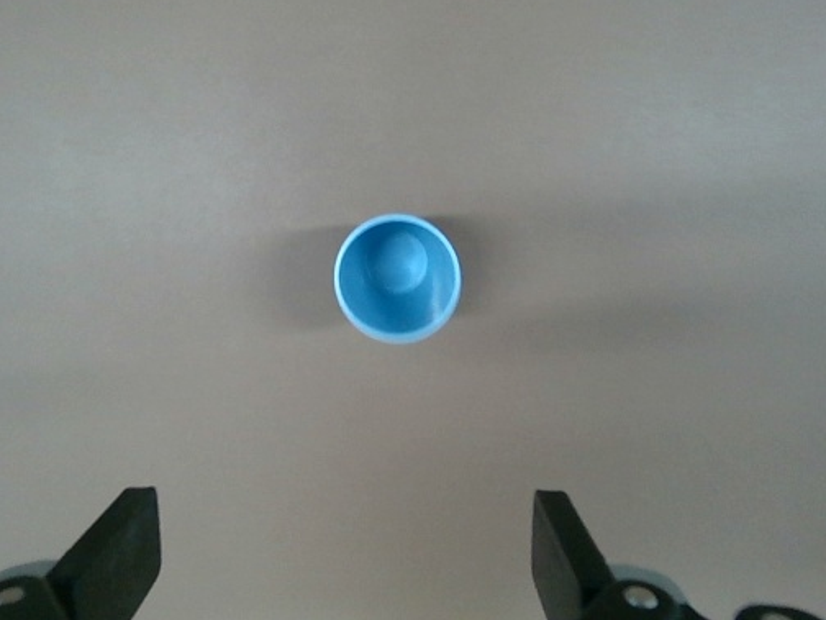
whats the distance gripper tips -> the blue cup
Answer in m. No need to be exact.
approx. 0.33 metres
